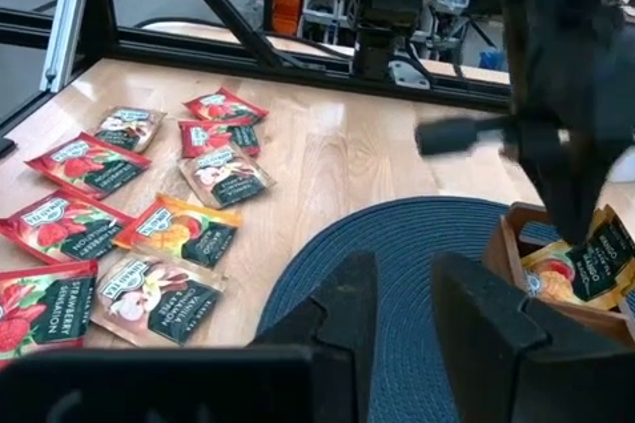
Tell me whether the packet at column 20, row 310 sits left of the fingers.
yes
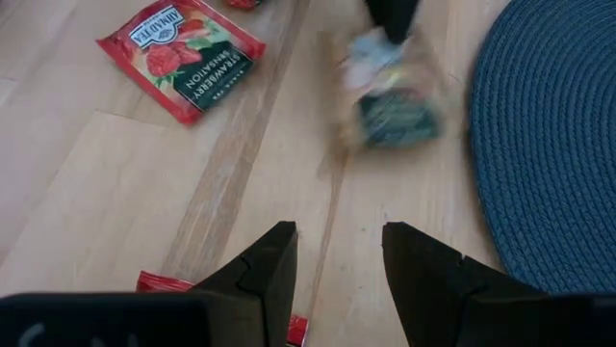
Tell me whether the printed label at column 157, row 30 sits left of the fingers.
yes
